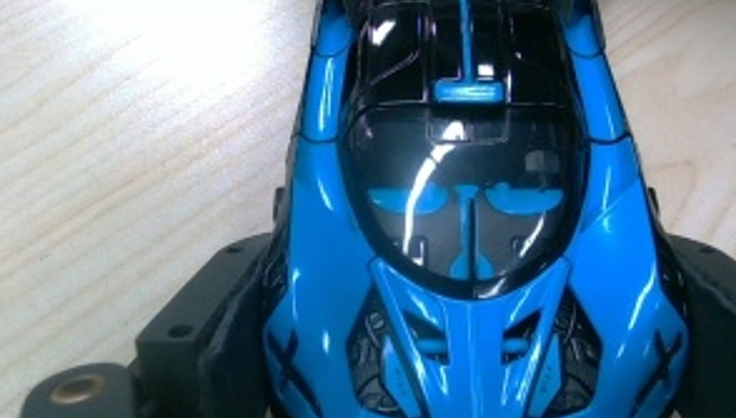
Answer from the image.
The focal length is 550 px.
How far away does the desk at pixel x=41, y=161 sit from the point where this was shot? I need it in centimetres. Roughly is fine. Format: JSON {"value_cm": 14}
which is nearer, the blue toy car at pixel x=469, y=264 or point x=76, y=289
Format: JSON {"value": "blue toy car at pixel x=469, y=264"}
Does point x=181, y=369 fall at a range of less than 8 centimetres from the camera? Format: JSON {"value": true}
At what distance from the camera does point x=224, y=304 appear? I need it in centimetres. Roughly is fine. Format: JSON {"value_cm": 7}
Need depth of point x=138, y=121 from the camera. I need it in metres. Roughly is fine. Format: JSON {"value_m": 0.14}
